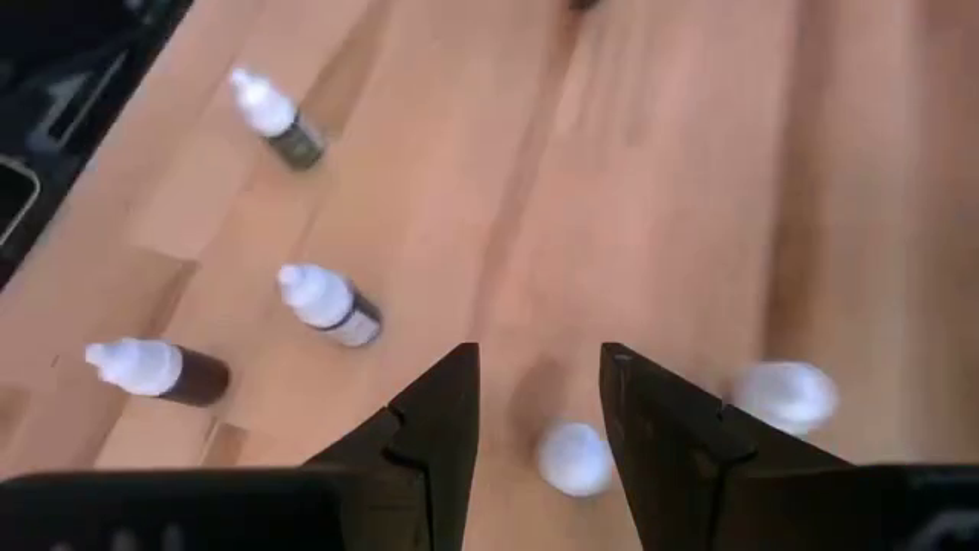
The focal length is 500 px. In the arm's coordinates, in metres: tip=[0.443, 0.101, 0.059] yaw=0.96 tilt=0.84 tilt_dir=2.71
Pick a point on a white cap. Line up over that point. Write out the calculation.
White cap: at (572, 452)
Where the gripper would land: (565, 417)
Error right in the picture ≈ 0.004 m
Error up in the picture ≈ -0.017 m
Picture right, in the arm's axes = (cos(yaw), sin(yaw)) = (cos(0.96), sin(0.96)) = (0.574, 0.819)
Picture up, in the arm's axes = (-sin(yaw), cos(yaw)) = (-0.819, 0.574)
Move = error right × picture right + error up × picture up = 0.004 × (0.574, 0.819) + (-0.017) × (-0.819, 0.574) = (0.016, -0.006) m
Goal = tip + move = (0.443, 0.101) + (0.016, -0.006) = (0.459, 0.095) m
Distance to move = √(0.016² + (-0.006)²) = 0.017 m
Lined up before the move (within 0.02 m)? 0.017 < 0.02, so yes
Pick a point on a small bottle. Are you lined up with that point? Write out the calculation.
Small bottle: at (331, 306)
Where the gripper would land: (565, 417)
Error right in the picture ≈ -0.070 m
Error up in the picture ≈ 0.030 m
Picture right, in the arm's axes = (cos(yaw), sin(yaw)) = (cos(0.96), sin(0.96)) = (0.574, 0.819)
Picture up, in the arm's axes = (-sin(yaw), cos(yaw)) = (-0.819, 0.574)
Move = error right × picture right + error up × picture up = -0.070 × (0.574, 0.819) + 0.030 × (-0.819, 0.574) = (-0.065, -0.040) m
Goal = tip + move = (0.443, 0.101) + (-0.065, -0.040) = (0.378, 0.061) m
Distance to move = √((-0.065)² + (-0.040)²) = 0.076 m
Lined up (within 0.02 m)? 0.076 ≥ 0.02, so no
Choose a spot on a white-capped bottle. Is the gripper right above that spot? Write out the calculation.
White-capped bottle: at (158, 369)
Where the gripper would land: (565, 417)
Error right in the picture ≈ -0.126 m
Error up in the picture ≈ 0.012 m
Picture right, in the arm's axes = (cos(yaw), sin(yaw)) = (cos(0.96), sin(0.96)) = (0.574, 0.819)
Picture up, in the arm's axes = (-sin(yaw), cos(yaw)) = (-0.819, 0.574)
Move = error right × picture right + error up × picture up = -0.126 × (0.574, 0.819) + 0.012 × (-0.819, 0.574) = (-0.082, -0.096) m
Goal = tip + move = (0.443, 0.101) + (-0.082, -0.096) = (0.361, 0.005) m
Distance to move = √((-0.082)² + (-0.096)²) = 0.126 m
Lined up (within 0.02 m)? 0.126 ≥ 0.02, so no
